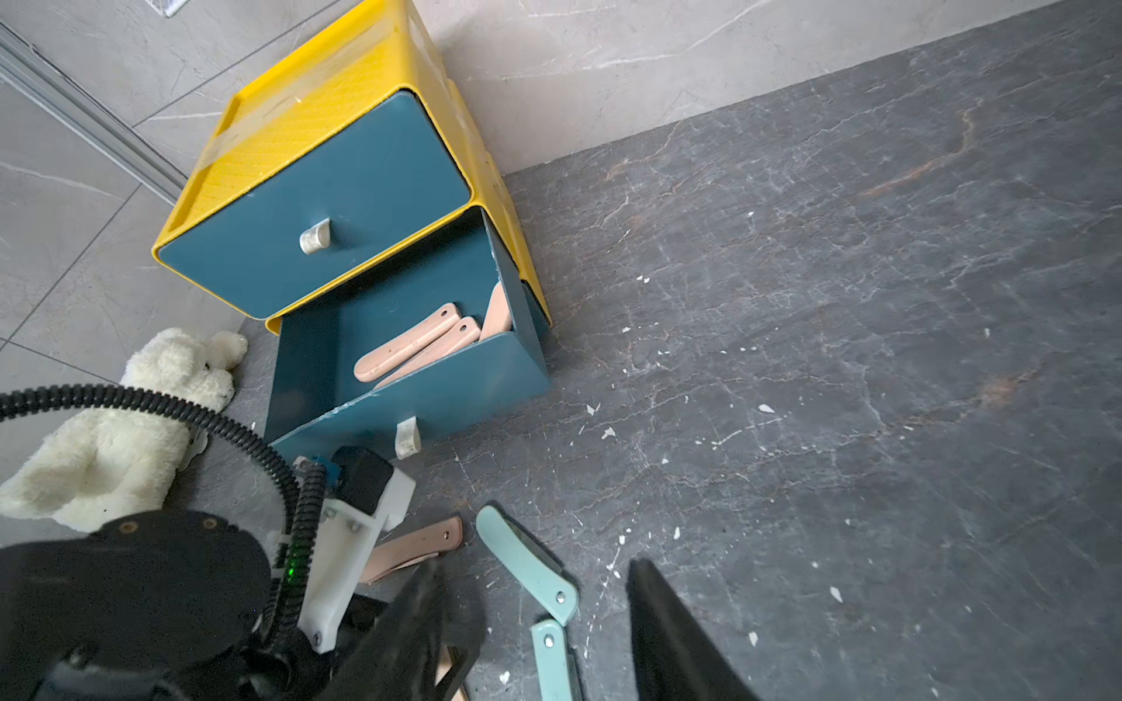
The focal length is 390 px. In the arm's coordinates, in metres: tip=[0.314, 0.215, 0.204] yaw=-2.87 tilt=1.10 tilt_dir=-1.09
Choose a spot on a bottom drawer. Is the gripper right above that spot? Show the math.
Bottom drawer: pixel (492, 383)
Where the gripper would land: (659, 614)
Gap right in the picture: about -0.066 m
Gap up in the picture: about 0.109 m
Picture right, in the arm's axes = (cos(yaw), sin(yaw)) = (cos(-2.87), sin(-2.87)) = (-0.963, -0.268)
Picture up, in the arm's axes = (-sin(yaw), cos(yaw)) = (0.268, -0.963)
Move = gap right * picture right + gap up * picture up = -0.066 * (-0.963, -0.268) + 0.109 * (0.268, -0.963) = (0.093, -0.087) m
New position = tip + move = (0.314, 0.215) + (0.093, -0.087) = (0.407, 0.128) m
Distance to move = sqrt(0.093^2 + (-0.087)^2) = 0.127 m
Lined up (within 0.02 m)? 0.127 >= 0.02, so no
